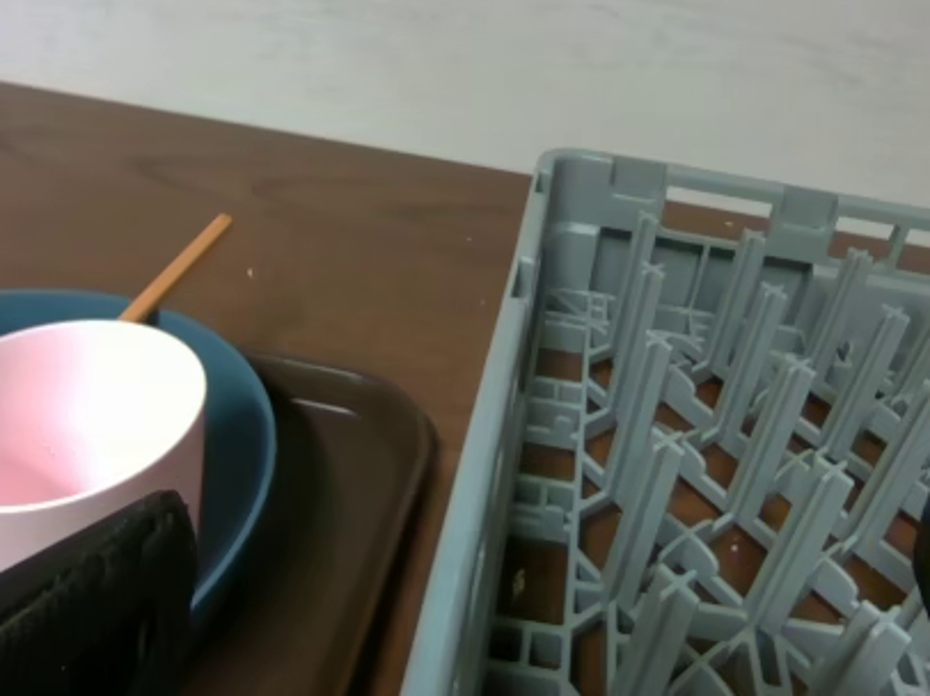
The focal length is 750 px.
Q1. How far forward along the gripper's axis does the grey rack at (846, 399) sit relative to the gripper's fingertips?
A) 0.215 m
B) 0.458 m
C) 0.972 m
D) 0.101 m
A1. A

Q2. The grey rack at (846, 399) on the left side of the tool?
A) Yes
B) No
A2. B

